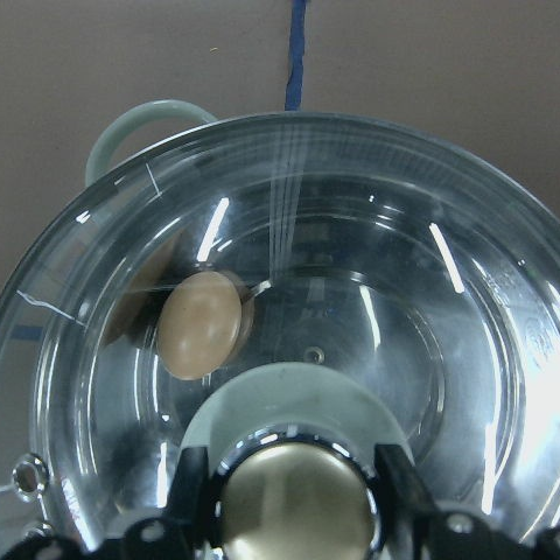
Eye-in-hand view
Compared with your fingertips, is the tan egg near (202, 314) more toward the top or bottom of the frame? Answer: The tan egg near (202, 314) is closer to the top edge than the fingertips.
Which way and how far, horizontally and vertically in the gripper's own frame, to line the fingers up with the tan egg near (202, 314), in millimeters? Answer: Go 36 mm left and 27 mm up.
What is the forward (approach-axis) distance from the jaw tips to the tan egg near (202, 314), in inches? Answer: Approx. 4.8 in.
